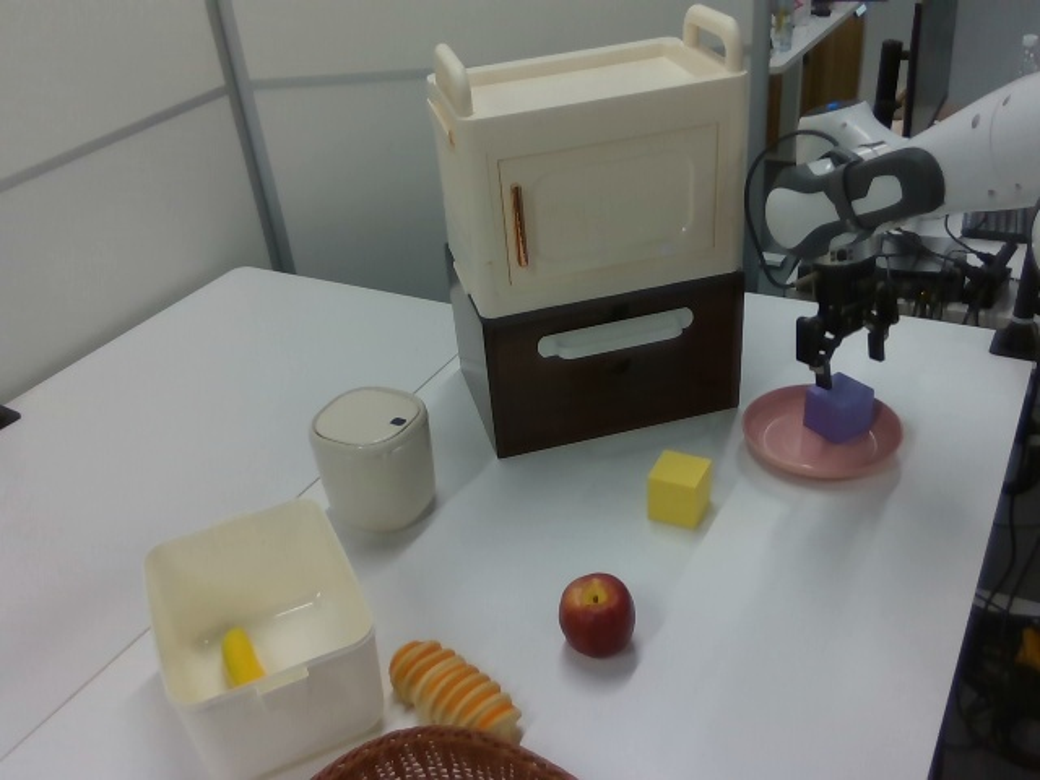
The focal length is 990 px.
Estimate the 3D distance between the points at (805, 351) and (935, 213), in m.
0.361
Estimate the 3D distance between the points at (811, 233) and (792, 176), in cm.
6.5
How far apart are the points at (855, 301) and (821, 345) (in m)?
0.078
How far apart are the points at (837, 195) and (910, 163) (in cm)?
9.9
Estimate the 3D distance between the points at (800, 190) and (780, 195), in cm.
2.8
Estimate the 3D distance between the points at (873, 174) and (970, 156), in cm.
9.6
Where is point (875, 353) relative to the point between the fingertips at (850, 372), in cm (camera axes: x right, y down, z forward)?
3.6, -2.6, 1.1
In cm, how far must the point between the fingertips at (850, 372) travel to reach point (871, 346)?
4.8
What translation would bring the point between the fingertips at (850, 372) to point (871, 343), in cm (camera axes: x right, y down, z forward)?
3.1, -3.8, 0.9
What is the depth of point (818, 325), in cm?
120.9
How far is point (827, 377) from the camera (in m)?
1.250
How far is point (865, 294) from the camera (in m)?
1.197
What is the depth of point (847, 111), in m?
1.096
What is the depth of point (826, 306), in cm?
121.7
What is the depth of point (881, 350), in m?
1.282
